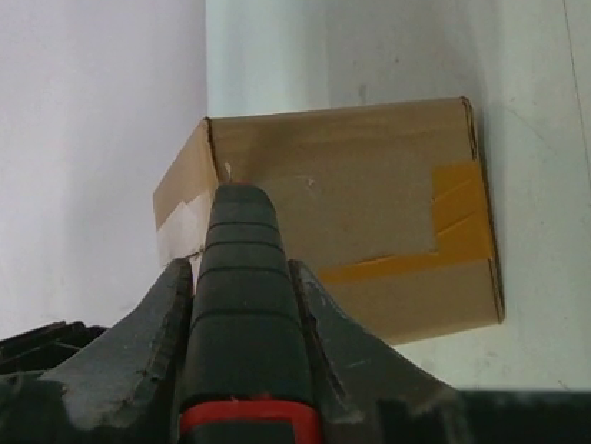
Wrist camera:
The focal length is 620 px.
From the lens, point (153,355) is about 8.9 cm away.
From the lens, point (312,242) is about 24.8 cm away.
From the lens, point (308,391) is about 8.4 cm away.
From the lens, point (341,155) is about 25.0 cm away.
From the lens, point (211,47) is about 83.6 cm away.
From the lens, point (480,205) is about 26.9 cm away.
